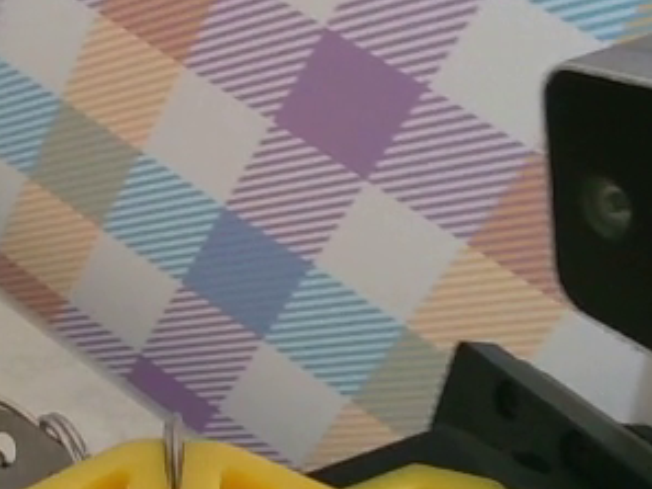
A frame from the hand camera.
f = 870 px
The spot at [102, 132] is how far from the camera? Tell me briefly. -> Close to 28.9 in.
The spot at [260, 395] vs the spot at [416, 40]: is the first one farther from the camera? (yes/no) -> yes
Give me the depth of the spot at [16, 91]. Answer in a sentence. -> I'd say 29.1 in.
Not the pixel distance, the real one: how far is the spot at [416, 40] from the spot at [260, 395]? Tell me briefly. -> About 13.5 in.
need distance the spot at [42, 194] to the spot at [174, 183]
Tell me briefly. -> About 5.4 in, straight-line.
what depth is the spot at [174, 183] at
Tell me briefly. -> Close to 28.9 in.
